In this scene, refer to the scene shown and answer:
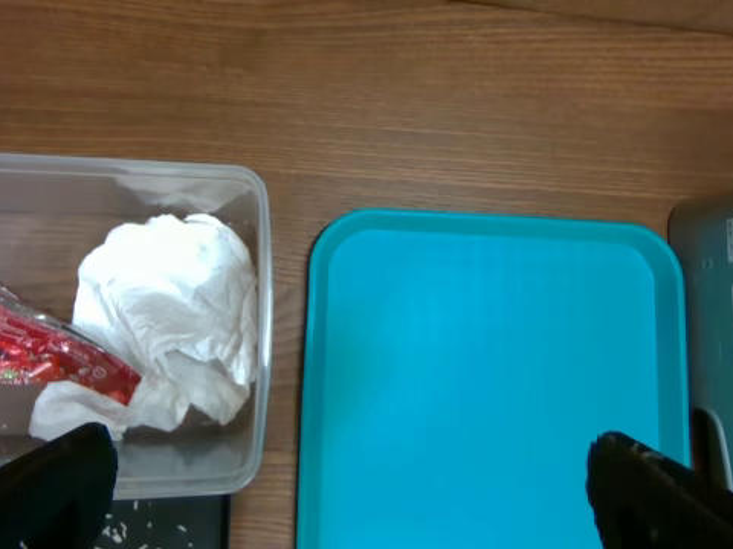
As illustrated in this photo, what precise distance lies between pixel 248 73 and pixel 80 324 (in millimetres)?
230

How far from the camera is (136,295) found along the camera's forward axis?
0.338m

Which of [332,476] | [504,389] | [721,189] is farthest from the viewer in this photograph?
[721,189]

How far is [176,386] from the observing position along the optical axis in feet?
1.122

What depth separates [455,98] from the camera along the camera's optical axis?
0.424 meters

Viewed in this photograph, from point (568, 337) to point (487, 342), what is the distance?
0.227 feet

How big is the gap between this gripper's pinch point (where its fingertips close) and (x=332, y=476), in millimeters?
293

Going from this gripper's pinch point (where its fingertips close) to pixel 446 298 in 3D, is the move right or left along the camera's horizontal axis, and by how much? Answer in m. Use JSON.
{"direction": "right", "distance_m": 0.067}

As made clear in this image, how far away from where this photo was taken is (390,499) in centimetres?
36.8

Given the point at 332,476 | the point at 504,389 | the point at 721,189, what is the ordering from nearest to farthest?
the point at 332,476 → the point at 504,389 → the point at 721,189

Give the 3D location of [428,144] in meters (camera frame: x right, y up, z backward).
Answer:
(0.051, 0.109, -0.414)

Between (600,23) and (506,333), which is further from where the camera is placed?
(600,23)

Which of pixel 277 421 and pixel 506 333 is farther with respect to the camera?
pixel 506 333

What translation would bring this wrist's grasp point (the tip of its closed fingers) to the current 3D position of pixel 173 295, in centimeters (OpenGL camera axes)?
(-13.1, 2.0, -24.7)

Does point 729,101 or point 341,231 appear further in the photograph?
point 729,101

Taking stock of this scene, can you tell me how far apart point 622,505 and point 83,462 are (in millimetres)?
93

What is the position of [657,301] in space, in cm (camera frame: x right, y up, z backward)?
(24.6, -2.3, -42.2)

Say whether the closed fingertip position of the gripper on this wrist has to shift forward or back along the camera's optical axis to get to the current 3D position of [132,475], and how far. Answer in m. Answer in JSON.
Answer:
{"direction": "forward", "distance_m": 0.193}

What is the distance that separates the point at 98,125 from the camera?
0.374 metres

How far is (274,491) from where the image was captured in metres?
0.361

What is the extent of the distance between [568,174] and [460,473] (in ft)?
0.870

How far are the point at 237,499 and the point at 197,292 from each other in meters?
0.154

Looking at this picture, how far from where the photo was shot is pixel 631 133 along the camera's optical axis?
0.446m

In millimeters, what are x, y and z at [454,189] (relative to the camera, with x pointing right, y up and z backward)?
(72, 70, -413)

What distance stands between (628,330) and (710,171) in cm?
17.3

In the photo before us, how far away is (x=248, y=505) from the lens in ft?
1.172

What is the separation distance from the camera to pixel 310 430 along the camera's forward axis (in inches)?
14.25
